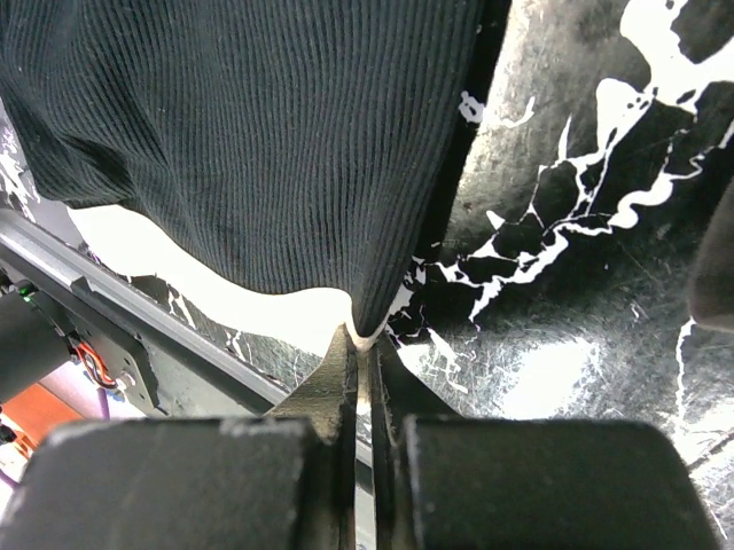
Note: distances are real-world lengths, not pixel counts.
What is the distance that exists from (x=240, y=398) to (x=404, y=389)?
0.183 metres

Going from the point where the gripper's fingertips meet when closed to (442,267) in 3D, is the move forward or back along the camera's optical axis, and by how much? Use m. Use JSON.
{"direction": "back", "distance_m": 0.028}

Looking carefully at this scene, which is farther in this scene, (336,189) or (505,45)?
(336,189)

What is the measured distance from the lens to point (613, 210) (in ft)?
0.293

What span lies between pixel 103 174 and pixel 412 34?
132mm

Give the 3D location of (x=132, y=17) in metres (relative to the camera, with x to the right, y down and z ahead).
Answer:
(-0.068, -0.074, 0.125)

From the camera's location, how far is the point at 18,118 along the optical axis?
0.544ft

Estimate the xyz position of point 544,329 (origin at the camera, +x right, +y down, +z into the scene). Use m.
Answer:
(0.044, 0.013, 0.114)

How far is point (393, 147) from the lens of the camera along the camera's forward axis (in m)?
0.106

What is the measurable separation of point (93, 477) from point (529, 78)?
3.52 inches

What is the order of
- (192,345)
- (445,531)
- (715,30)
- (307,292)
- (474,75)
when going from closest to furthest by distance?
(445,531) → (715,30) → (474,75) → (307,292) → (192,345)

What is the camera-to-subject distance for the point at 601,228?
92mm

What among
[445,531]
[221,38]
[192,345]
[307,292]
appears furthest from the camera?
[192,345]

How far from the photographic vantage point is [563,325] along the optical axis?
0.110 meters

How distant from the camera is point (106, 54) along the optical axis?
0.133 m

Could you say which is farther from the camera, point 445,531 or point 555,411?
point 555,411

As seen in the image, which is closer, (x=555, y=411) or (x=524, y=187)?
(x=524, y=187)

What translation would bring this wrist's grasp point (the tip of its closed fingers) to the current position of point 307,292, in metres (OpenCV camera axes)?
(-0.020, -0.015, 0.002)

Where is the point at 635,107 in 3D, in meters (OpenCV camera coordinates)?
(0.046, -0.030, 0.078)

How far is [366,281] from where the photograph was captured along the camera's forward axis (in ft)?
0.405

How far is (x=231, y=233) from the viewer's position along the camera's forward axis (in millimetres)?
153

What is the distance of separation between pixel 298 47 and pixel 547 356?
99 mm

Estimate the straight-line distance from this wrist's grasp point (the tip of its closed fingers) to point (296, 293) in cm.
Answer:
2.8

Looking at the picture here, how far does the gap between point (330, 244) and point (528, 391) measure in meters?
0.071

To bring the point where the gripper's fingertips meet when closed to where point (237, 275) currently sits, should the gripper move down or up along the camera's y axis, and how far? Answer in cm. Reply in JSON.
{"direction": "up", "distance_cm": 2.1}

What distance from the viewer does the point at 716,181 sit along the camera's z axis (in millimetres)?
77
